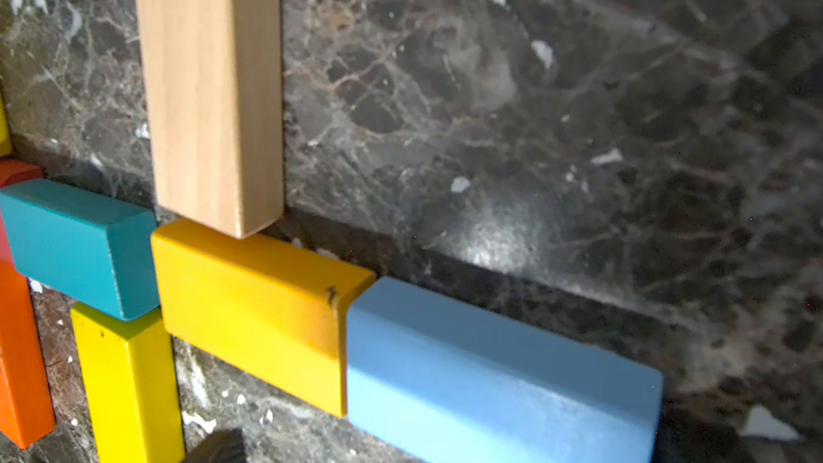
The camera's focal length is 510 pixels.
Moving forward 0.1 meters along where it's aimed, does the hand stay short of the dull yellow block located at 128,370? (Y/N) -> N
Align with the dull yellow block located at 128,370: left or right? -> Left
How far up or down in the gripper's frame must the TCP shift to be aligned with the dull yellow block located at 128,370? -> 0.035 meters down
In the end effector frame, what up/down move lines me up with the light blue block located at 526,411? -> 0.010 meters up
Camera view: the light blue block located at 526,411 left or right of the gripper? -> Right
